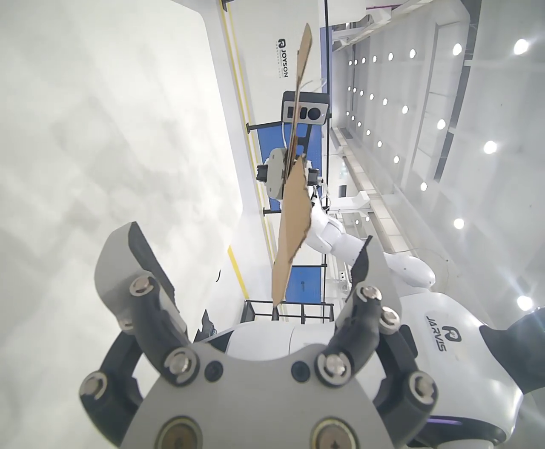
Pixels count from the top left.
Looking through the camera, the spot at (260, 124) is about 2.94 m away.
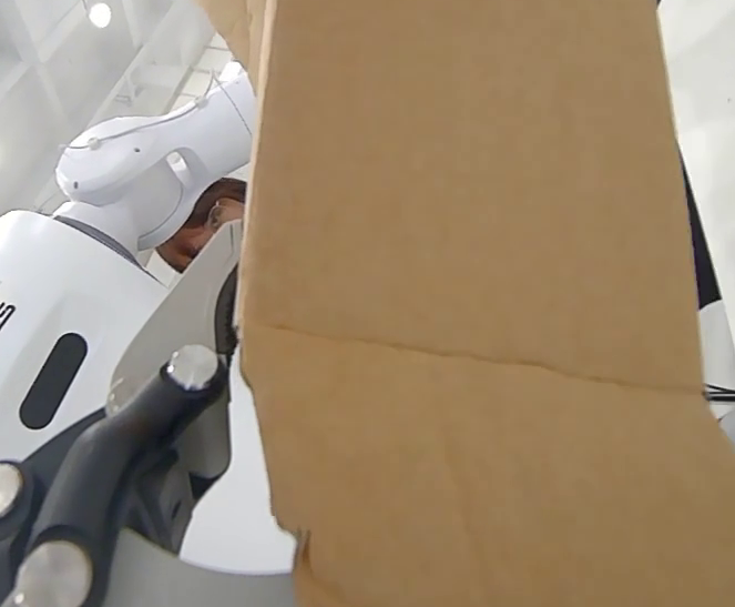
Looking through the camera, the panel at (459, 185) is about 0.09 m away.
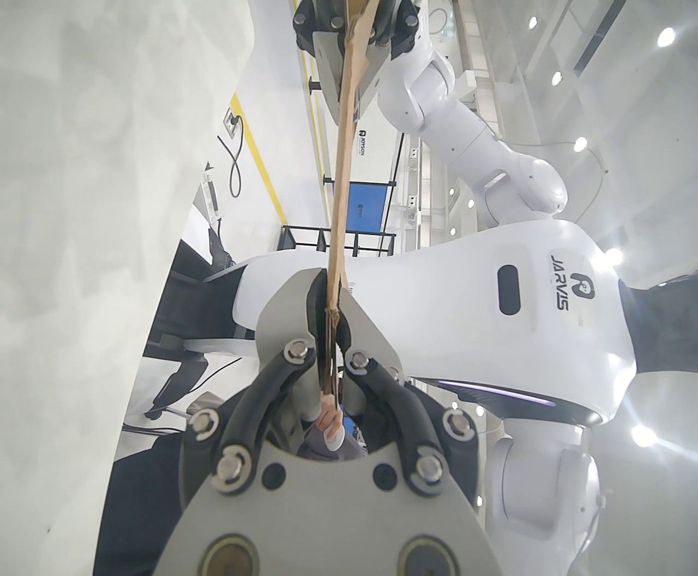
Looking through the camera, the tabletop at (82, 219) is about 0.22 m away.
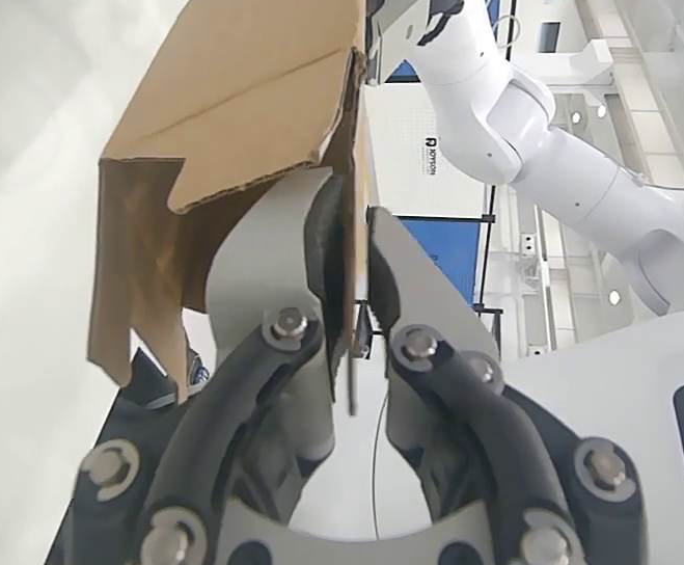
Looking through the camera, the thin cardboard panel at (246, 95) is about 0.12 m away.
